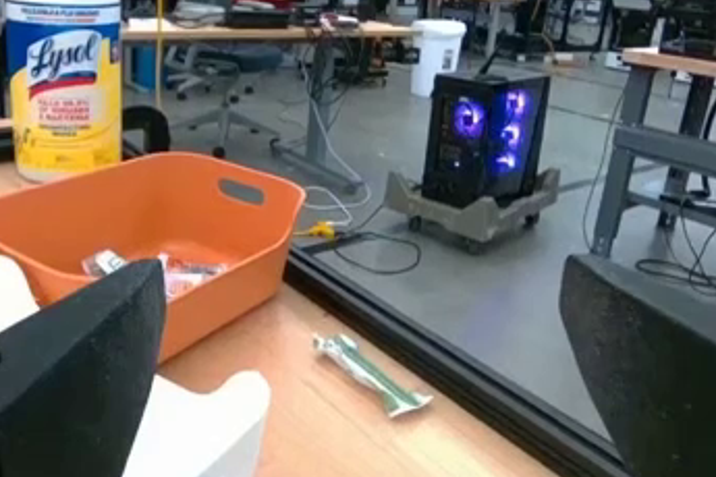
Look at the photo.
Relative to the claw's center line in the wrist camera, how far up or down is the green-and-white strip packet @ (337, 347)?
Down: 8.1 inches.
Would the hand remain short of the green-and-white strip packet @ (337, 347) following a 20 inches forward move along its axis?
No.
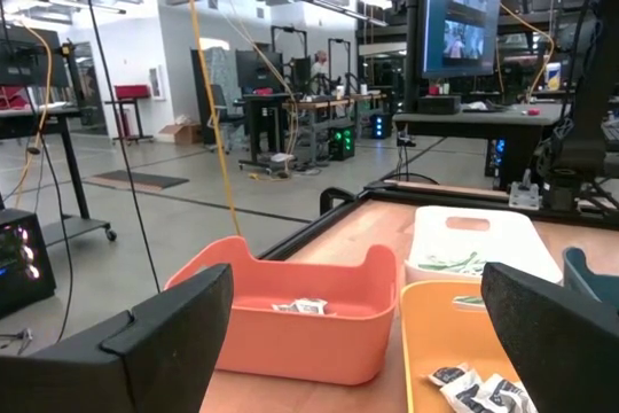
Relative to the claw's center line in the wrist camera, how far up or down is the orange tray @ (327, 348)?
Down: 5.8 inches.
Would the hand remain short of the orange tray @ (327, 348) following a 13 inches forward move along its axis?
No.
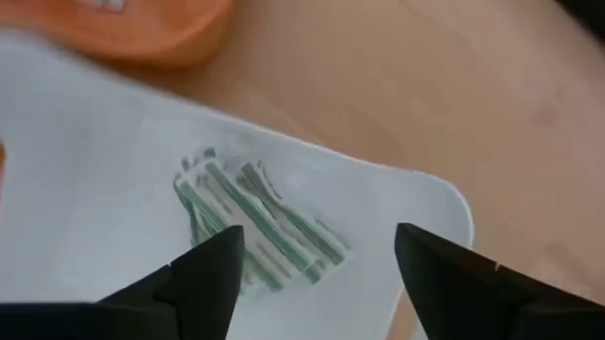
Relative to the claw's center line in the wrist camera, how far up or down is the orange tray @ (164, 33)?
Up: 2.6 inches.
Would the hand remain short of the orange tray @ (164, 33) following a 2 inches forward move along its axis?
No.
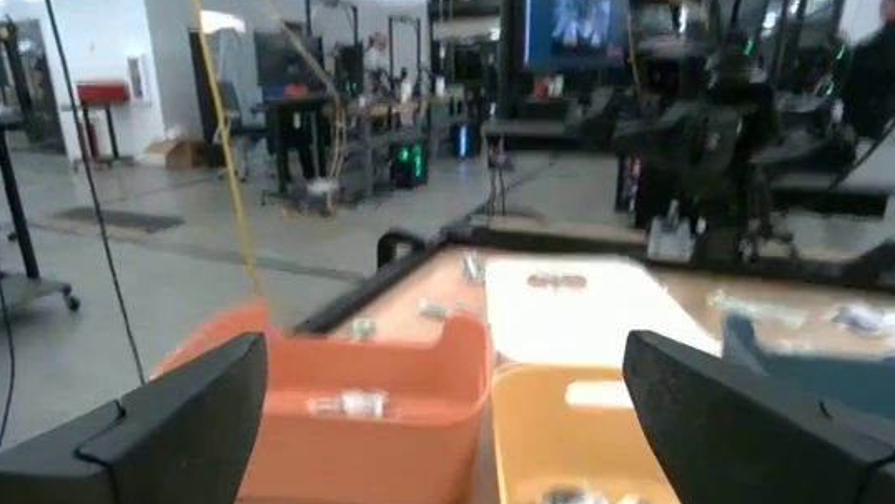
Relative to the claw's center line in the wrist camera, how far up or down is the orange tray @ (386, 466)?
Down: 5.8 inches.
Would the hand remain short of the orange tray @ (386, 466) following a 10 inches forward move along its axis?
No.
